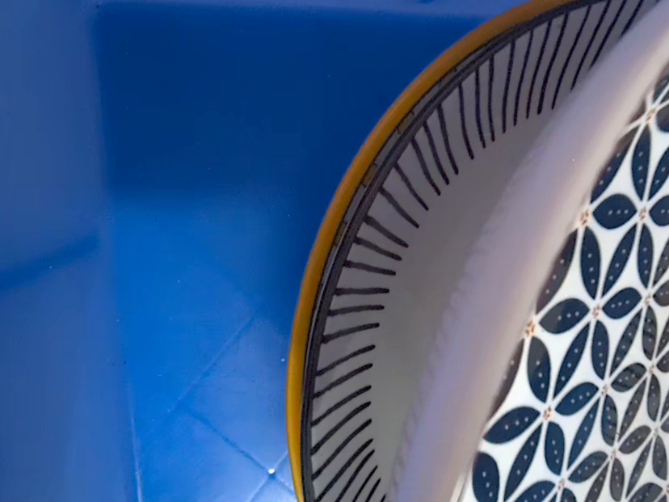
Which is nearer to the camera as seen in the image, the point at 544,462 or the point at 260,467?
the point at 544,462

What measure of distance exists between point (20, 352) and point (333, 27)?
0.386ft

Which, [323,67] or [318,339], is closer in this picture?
[318,339]

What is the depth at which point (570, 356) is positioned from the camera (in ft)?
0.452

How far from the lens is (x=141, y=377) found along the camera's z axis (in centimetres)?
16.6

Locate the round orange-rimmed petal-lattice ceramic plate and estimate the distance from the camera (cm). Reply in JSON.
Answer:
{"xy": [648, 316], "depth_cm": 15.1}

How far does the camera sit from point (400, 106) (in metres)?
0.100

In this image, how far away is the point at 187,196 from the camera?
163 millimetres

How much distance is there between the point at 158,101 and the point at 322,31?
0.169 ft

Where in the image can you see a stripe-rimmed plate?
(406, 234)

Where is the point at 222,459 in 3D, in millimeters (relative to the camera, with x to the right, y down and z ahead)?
(-34, 61, 173)

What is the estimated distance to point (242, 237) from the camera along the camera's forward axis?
0.167 m

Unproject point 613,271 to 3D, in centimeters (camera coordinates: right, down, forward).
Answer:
(7.4, 0.5, 13.7)

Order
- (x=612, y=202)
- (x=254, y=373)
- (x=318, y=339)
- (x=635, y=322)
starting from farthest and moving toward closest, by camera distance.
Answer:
(x=254, y=373) → (x=635, y=322) → (x=612, y=202) → (x=318, y=339)

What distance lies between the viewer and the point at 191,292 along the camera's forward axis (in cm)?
16.6

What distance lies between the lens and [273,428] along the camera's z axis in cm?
17.5

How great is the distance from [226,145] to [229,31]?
3.0 centimetres

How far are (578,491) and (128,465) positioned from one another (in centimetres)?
13.4

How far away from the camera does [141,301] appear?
16.4 centimetres
